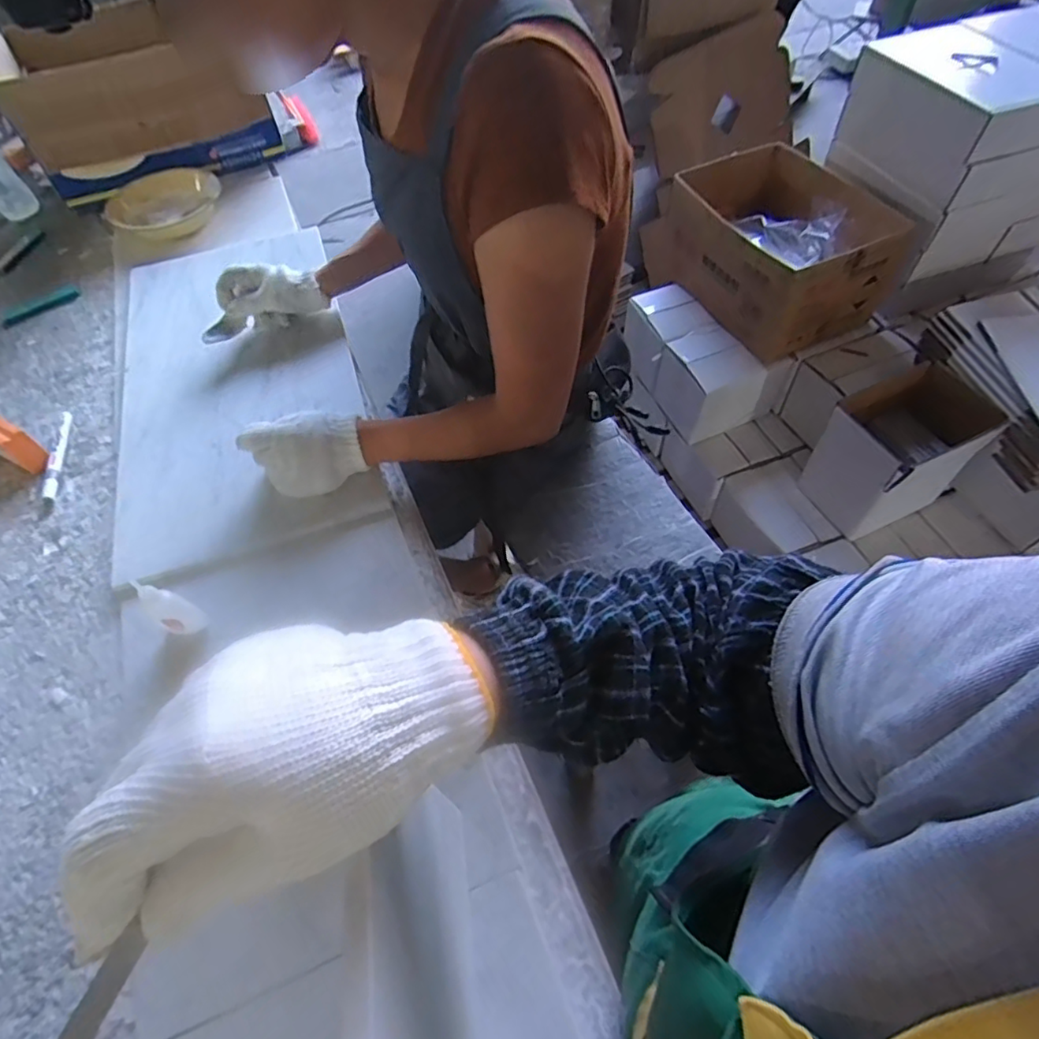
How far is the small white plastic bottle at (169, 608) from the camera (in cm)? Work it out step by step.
Edge pixels: (131, 585), (208, 623)
Physical size ≈ 8.4 cm
Apparent size = √((208 − 131)² + (623 − 585)²) = 86 px
Focal length ≈ 580 px
Depth = focal length × physical size ÷ apparent size = 580 × 8.4 ÷ 86 = 56.7 cm
